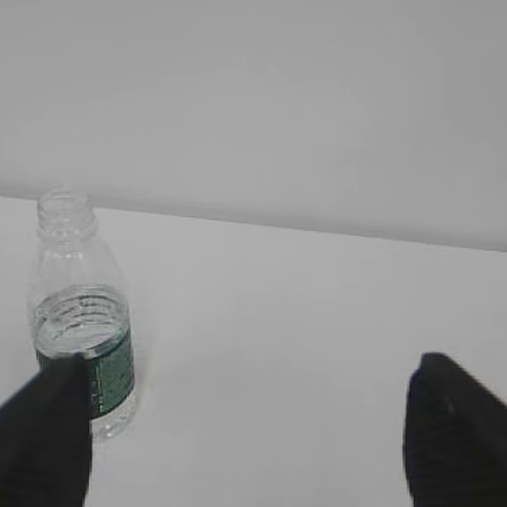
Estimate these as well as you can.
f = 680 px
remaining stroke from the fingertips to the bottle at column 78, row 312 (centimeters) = 25.1
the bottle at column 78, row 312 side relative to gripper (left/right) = left
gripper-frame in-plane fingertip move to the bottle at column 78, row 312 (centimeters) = left by 9.3, down by 13.5
